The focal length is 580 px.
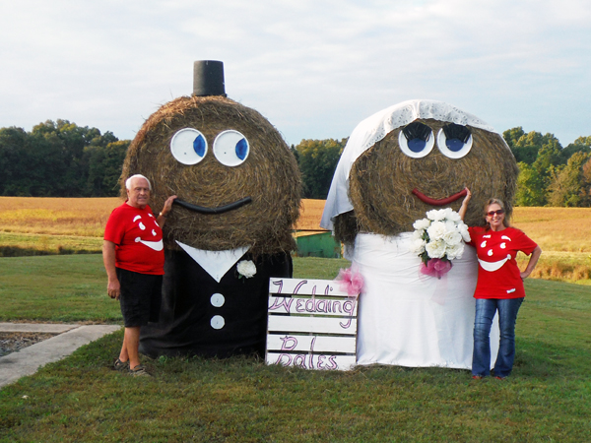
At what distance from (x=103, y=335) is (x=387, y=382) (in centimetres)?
357

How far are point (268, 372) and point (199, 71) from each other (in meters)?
3.05

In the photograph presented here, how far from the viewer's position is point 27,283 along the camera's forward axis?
36.2 ft

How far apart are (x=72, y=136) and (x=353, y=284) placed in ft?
121

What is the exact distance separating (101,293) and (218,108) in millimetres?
6069

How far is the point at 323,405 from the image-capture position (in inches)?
168

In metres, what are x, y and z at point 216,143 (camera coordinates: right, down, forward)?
(-0.74, -0.73, 5.34)

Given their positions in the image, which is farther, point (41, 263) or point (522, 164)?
point (522, 164)

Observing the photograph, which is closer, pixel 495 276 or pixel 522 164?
pixel 495 276

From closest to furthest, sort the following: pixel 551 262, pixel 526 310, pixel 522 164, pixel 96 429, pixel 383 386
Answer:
pixel 96 429, pixel 383 386, pixel 526 310, pixel 551 262, pixel 522 164

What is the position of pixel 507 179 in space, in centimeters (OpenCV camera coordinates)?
(200, -39, 543)

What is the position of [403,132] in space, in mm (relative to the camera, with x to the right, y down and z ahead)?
(992, -820, 5301)

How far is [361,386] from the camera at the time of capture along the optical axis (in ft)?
15.6

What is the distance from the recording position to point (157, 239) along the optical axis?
4922 mm

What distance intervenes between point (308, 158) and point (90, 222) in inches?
361

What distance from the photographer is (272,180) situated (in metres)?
5.37

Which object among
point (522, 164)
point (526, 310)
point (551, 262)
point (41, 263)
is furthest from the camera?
point (522, 164)

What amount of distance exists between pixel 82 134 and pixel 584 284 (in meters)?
33.2

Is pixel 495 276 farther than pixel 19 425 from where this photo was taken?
Yes

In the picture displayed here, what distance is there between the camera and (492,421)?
13.2 feet

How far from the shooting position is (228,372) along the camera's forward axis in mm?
4992

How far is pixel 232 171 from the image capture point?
211 inches

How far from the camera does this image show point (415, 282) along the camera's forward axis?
17.3ft
